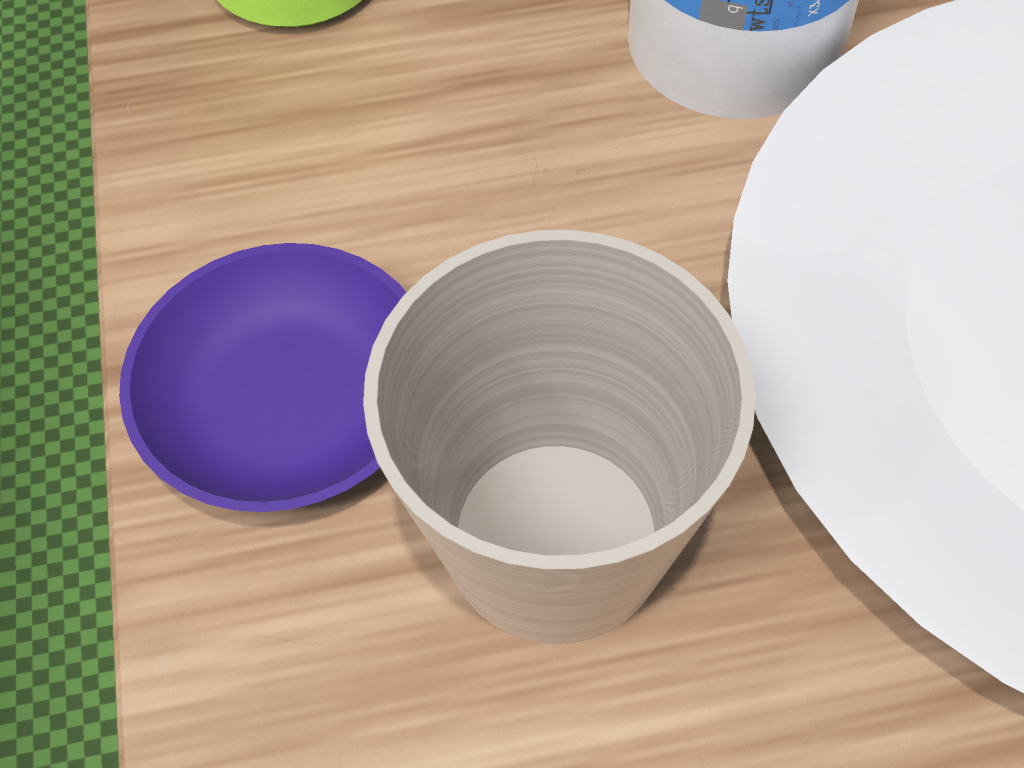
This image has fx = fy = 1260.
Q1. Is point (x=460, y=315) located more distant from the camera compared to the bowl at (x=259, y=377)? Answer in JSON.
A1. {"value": false}

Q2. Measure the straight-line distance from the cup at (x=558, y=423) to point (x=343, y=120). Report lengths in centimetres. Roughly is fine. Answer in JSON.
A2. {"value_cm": 15}

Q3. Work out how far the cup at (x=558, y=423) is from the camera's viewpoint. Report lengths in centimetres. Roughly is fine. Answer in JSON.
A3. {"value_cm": 35}

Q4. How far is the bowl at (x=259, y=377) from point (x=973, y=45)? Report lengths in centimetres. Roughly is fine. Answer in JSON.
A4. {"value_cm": 26}

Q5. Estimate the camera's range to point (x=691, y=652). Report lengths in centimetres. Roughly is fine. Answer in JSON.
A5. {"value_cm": 33}

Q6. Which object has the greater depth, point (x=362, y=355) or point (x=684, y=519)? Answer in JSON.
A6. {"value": "point (x=362, y=355)"}

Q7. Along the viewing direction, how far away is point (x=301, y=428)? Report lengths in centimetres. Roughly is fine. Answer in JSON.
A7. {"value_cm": 37}

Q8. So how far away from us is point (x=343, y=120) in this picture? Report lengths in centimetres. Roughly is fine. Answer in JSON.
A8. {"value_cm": 43}

